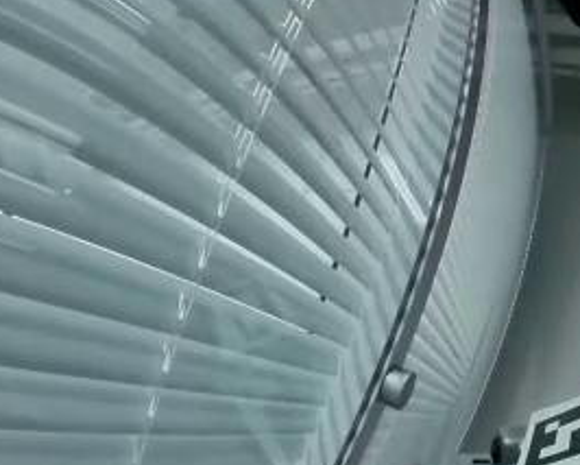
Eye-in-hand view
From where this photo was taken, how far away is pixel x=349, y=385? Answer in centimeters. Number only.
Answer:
23
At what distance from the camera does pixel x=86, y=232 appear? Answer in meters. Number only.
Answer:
0.10
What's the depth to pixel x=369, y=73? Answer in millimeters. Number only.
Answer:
226
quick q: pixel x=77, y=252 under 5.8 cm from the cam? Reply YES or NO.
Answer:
NO
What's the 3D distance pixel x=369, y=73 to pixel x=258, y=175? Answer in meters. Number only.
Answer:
0.12
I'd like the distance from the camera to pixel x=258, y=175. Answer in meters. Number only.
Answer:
0.16
